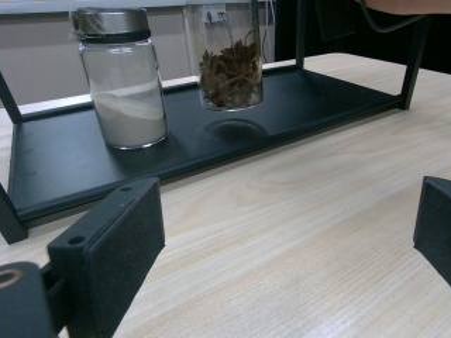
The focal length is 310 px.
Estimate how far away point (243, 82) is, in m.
0.292
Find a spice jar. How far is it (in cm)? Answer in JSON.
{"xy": [112, 31], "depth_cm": 21.9}
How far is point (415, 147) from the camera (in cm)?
28.4
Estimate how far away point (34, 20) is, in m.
1.219
